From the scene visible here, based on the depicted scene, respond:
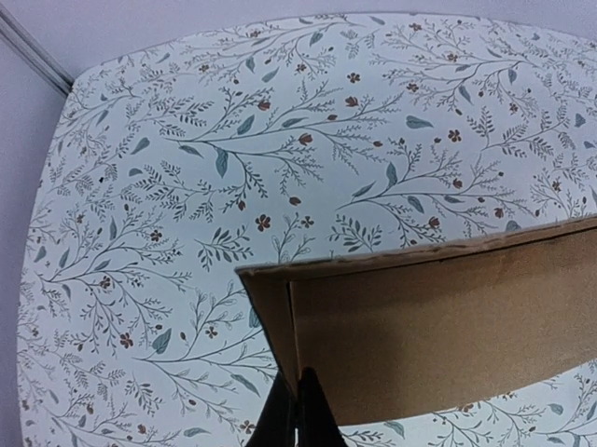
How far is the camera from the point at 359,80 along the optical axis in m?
0.364

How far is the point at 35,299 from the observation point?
34.3 centimetres

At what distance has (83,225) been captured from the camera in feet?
1.190

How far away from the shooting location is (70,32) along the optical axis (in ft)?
1.261

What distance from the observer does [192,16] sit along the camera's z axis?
0.409m

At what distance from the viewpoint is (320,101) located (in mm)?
362

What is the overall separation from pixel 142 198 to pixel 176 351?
18.5 centimetres

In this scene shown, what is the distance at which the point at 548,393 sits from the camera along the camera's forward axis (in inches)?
8.79

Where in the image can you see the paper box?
[438,317]

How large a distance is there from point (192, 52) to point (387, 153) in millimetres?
332

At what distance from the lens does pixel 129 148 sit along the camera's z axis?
0.387 meters

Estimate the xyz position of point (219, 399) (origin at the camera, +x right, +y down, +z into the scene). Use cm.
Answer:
(-7.5, 18.0, 27.6)

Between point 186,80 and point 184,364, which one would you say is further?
point 186,80

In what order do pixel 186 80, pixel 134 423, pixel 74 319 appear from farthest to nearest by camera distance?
pixel 186 80
pixel 74 319
pixel 134 423

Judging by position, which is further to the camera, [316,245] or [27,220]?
[27,220]

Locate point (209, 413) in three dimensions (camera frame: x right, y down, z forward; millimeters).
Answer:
(-87, 198, 272)

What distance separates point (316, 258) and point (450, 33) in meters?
0.375

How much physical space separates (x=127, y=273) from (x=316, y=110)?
293 millimetres
